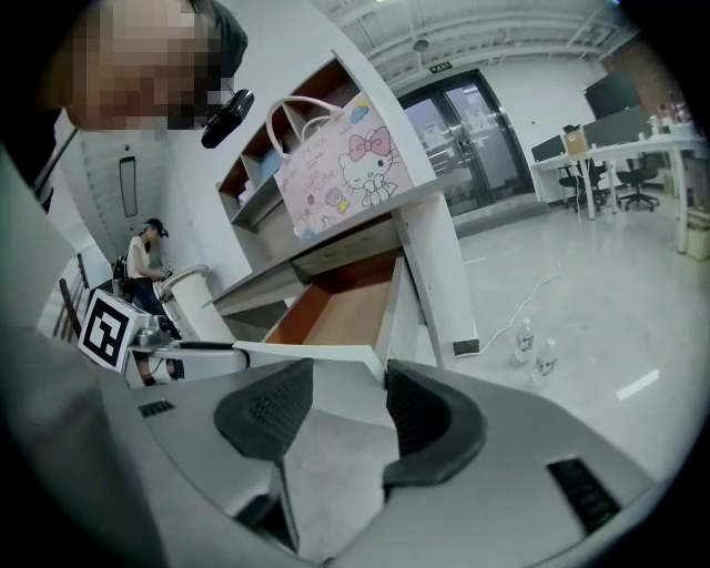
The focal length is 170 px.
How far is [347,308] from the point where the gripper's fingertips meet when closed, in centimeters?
19.2

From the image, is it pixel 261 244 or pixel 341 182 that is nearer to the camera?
pixel 341 182

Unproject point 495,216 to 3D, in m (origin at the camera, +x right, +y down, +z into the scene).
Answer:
(2.387, -1.036, 2.232)

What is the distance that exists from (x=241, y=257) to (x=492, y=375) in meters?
1.602

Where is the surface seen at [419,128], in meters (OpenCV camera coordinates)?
(1.157, -2.626, 2.226)

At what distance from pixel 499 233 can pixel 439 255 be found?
2.340 meters

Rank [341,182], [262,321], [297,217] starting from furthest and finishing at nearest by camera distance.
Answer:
[262,321] → [297,217] → [341,182]

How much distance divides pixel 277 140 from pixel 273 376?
896mm

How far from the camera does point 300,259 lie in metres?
0.298

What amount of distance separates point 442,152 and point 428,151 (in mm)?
232

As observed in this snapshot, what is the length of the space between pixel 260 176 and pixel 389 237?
75.4cm

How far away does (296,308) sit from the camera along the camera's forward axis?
27.6 centimetres

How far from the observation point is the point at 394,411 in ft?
0.291

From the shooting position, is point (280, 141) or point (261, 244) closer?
point (280, 141)

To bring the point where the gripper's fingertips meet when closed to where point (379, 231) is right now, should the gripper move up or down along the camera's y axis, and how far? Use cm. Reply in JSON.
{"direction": "up", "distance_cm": 11.7}

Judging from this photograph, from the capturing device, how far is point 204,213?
1105 millimetres

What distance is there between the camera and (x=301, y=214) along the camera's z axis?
17.50 inches

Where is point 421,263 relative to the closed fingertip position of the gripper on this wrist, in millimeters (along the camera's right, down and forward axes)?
(101, -74, 116)

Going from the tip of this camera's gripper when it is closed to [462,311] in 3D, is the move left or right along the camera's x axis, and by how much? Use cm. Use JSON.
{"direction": "right", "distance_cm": 45.2}

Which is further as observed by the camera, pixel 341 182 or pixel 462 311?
pixel 462 311

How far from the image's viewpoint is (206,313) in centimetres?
112.9

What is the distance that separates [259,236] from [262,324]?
0.507 m

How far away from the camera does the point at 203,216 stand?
3.704 feet

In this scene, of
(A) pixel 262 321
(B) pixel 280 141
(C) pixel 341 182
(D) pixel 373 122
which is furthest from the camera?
(A) pixel 262 321

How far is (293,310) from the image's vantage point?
270mm

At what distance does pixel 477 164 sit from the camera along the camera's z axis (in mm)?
2111

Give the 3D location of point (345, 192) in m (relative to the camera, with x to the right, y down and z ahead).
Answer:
(-0.018, -0.196, 0.358)
